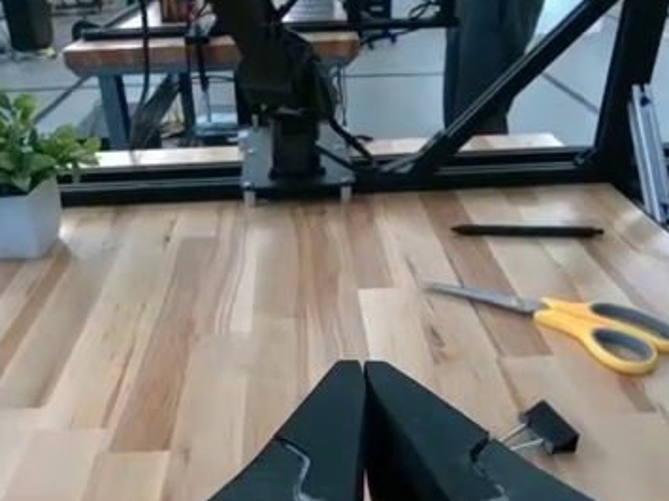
[INFO] d(pixel (261, 317), pixel (102, 236)) (centimetres): 24
[INFO] depth diff pixel (102, 236) - pixel (236, 345) (centimetres): 17
[INFO] depth separation pixel (136, 368) to pixel (281, 40) (centimetres): 19
[INFO] pixel (261, 317) distance to camera (centimetres): 50
[INFO] pixel (38, 140) camera depth (centimetres): 55
